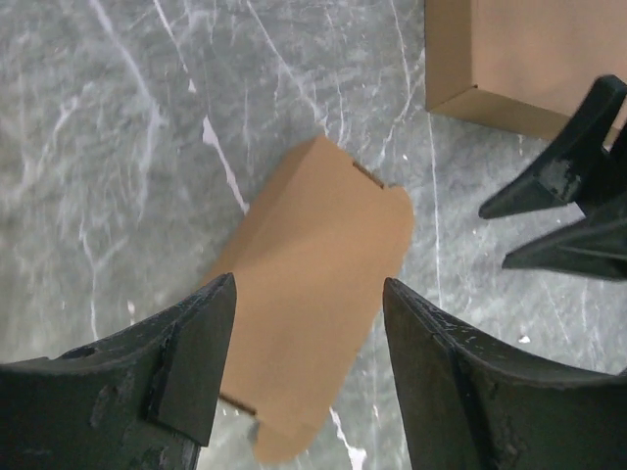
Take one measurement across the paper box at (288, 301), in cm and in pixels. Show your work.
Physical size: about 17.7 cm
Endpoints: (238, 405), (356, 164)
Size in pixels = sqrt((356 - 238)^2 + (405 - 164)^2) = 268 px
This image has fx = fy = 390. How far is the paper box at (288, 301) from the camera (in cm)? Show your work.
Depth = focal length * physical size / size in pixels = 390 * 17.7 / 268 = 25.8 cm
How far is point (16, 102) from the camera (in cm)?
24.1
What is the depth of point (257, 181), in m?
0.301
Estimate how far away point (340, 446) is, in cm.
31.4
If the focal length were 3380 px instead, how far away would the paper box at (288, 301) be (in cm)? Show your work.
Depth = focal length * physical size / size in pixels = 3380 * 17.7 / 268 = 223.2 cm
